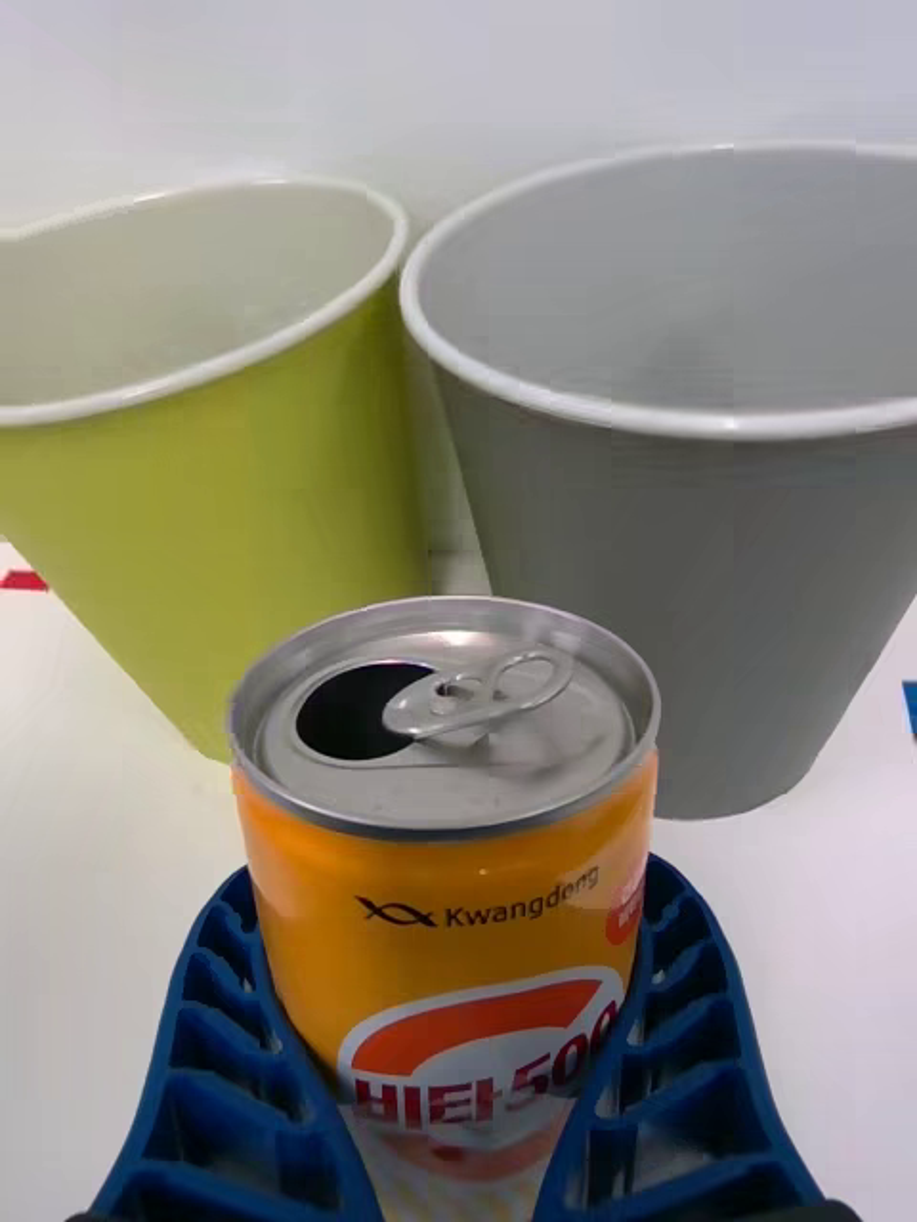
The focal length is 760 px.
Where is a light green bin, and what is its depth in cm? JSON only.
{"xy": [190, 422], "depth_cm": 22.8}
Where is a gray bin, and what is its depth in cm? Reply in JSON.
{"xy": [707, 442], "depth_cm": 17.8}
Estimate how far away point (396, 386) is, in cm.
29.6
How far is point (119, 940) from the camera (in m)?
0.35
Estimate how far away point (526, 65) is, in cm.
30.0
